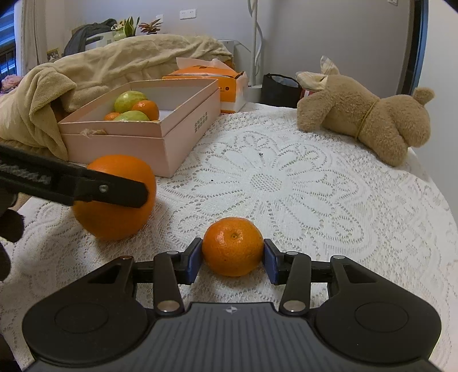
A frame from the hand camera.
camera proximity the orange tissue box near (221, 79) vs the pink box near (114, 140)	the pink box
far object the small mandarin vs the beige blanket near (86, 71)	the beige blanket
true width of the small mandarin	37 millimeters
